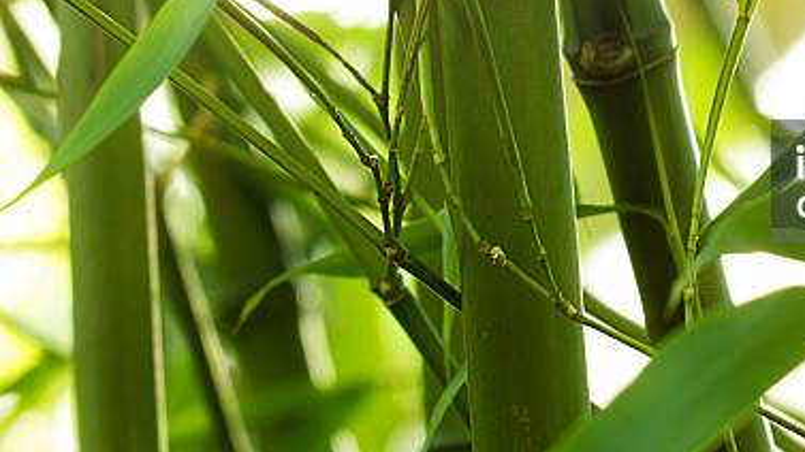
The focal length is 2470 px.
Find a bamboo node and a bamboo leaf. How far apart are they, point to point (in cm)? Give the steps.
Bamboo node: at (620, 56), depth: about 103.8 cm
Bamboo leaf: at (641, 438), depth: about 69.6 cm
Gap in the image plane: about 9.5 cm
Depth gap = 103.8 - 69.6 = 34.2 cm
Distance = sqrt(gap in the image plane^2 + depth gap^2) = sqrt(9.5^2 + 34.2^2) = 35.5 cm
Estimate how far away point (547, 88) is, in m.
0.90
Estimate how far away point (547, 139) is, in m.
0.90
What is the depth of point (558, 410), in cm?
88.8
